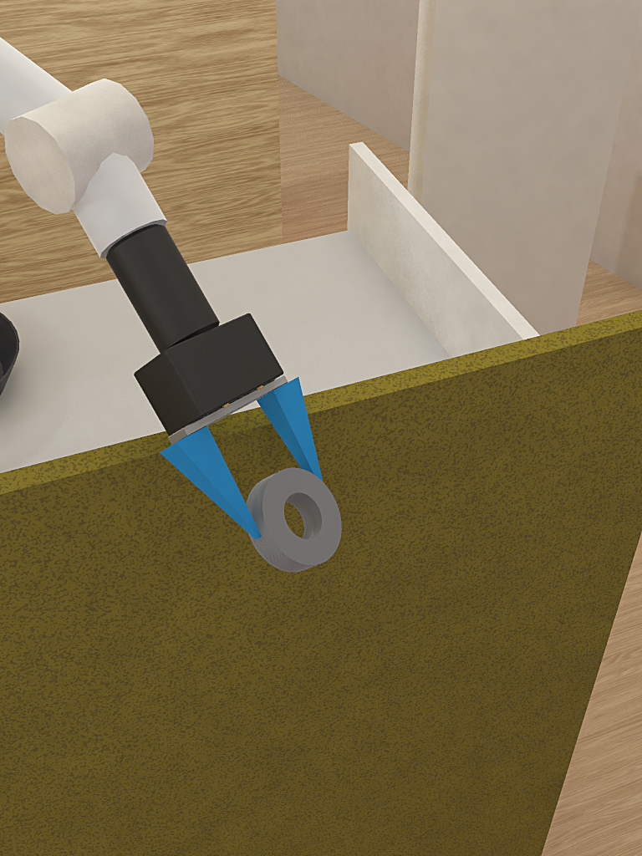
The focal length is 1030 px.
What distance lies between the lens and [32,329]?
1.320 meters

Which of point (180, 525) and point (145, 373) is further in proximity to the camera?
point (180, 525)

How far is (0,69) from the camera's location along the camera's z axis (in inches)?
25.91

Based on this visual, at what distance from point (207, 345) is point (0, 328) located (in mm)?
690

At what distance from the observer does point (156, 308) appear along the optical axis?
66.2cm

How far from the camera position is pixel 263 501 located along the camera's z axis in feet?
2.175

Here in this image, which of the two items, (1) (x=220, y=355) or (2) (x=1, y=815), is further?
(2) (x=1, y=815)

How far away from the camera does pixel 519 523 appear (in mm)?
921

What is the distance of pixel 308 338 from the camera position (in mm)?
1308

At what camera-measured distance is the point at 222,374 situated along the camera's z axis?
0.661 meters

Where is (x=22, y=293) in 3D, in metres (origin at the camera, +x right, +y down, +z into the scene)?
(-0.512, -0.231, 1.776)

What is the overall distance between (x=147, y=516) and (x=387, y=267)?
0.752 m

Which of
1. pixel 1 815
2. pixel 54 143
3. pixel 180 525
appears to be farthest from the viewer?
pixel 1 815

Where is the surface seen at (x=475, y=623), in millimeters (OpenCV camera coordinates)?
(149, 189, 1000)

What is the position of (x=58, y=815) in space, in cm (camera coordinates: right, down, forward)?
(-23.9, 35.3, 94.1)

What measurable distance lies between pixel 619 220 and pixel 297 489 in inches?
91.08

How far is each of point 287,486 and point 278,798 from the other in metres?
0.525

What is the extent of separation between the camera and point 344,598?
2.931ft

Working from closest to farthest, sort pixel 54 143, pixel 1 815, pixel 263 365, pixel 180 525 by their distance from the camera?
pixel 54 143 → pixel 263 365 → pixel 180 525 → pixel 1 815

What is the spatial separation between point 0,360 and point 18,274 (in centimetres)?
52.9

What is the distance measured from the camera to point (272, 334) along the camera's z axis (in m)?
1.313

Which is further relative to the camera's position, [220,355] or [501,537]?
[501,537]

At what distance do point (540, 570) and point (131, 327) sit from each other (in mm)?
624
